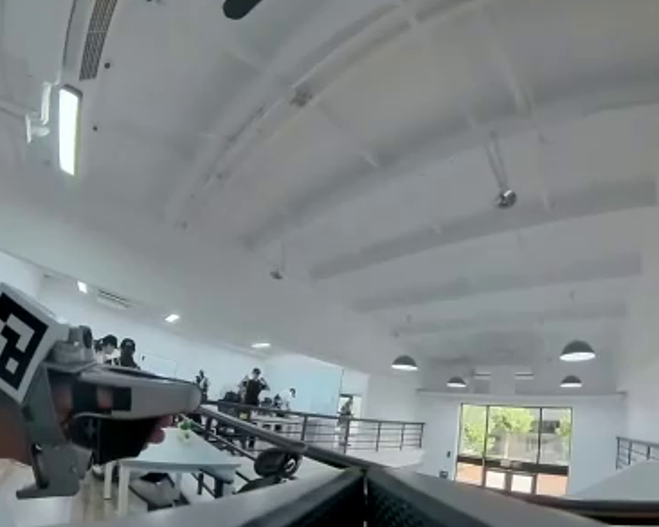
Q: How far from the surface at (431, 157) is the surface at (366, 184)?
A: Roughly 75.8 centimeters
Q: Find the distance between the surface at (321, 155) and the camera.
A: Roughly 289.1 centimeters
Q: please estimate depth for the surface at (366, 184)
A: Roughly 298.4 centimeters
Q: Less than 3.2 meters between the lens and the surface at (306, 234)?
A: No
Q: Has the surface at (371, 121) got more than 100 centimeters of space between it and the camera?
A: Yes
